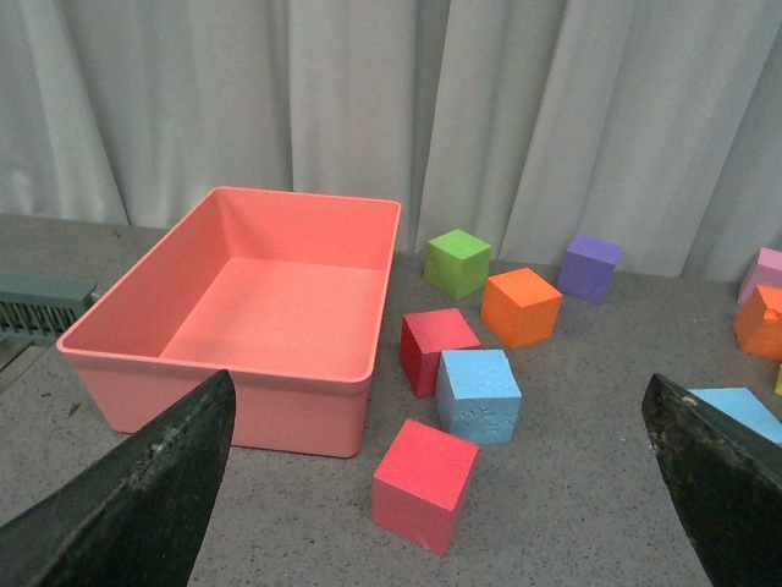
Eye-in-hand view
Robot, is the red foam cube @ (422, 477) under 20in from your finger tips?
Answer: Yes.
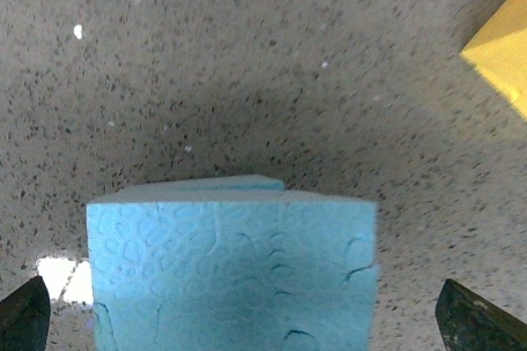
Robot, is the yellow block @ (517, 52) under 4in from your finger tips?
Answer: No.
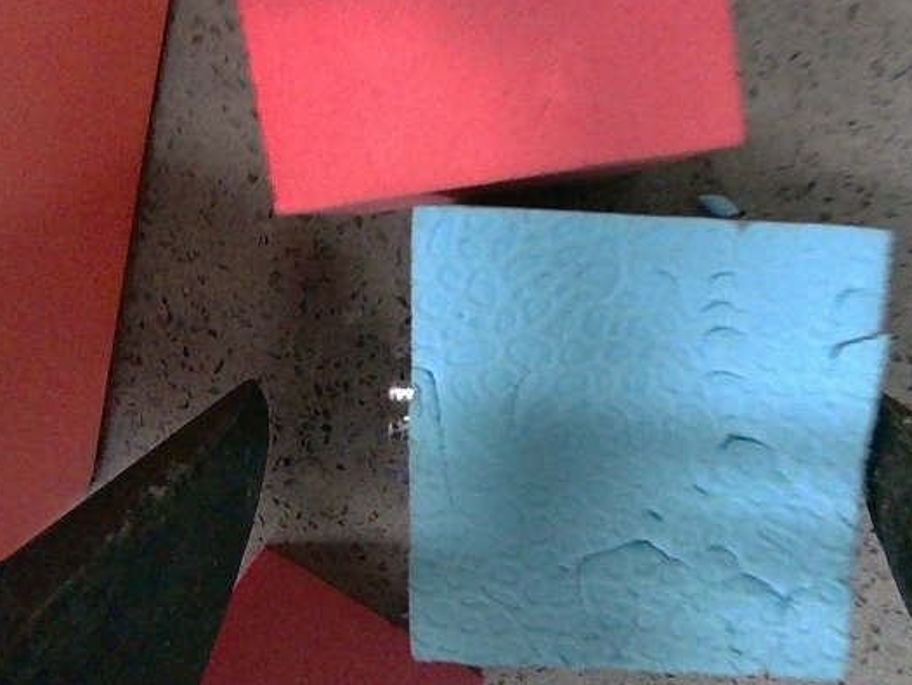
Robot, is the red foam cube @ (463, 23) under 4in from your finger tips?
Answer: Yes.
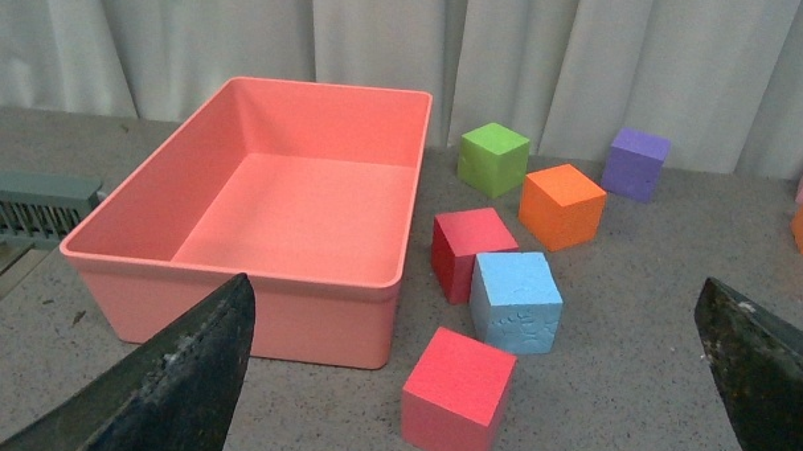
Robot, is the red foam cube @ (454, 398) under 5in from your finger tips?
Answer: No.
